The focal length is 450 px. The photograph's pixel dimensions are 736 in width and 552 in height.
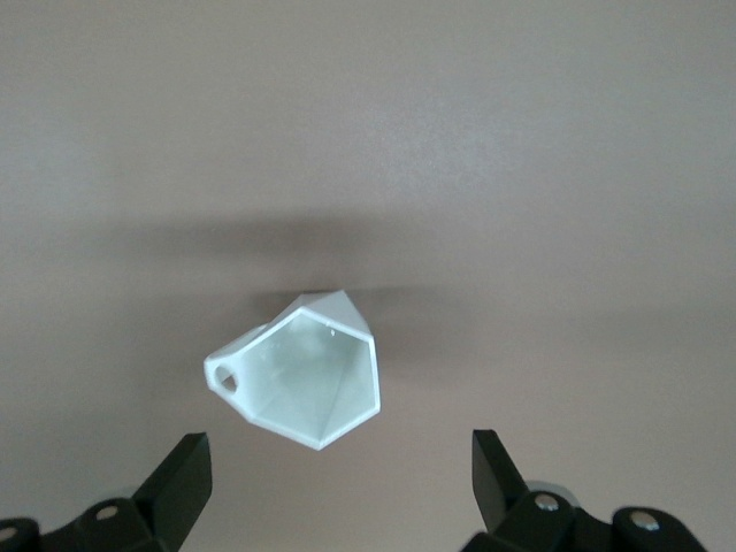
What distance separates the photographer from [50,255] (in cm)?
33.6

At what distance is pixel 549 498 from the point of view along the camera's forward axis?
0.105m

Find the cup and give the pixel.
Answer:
[305, 375]

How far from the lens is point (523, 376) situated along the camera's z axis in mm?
362

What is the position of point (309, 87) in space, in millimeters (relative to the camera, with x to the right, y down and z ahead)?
(-44, -137, 319)

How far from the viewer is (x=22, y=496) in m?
0.375

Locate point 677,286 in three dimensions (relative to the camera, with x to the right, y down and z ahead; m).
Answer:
(0.239, 0.007, 0.344)

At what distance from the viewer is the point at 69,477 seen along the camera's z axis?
1.224ft

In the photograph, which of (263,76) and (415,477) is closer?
(263,76)

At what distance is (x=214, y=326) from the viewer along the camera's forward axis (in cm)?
35.5

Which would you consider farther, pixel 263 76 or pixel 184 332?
pixel 184 332

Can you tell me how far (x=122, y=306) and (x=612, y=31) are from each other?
16.32 inches

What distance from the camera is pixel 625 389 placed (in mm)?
362

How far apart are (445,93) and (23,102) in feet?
0.993

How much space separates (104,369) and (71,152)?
0.169 m

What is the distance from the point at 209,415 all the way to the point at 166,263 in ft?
0.420

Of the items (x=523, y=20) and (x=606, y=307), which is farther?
(x=606, y=307)

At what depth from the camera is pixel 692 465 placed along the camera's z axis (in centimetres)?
37.3
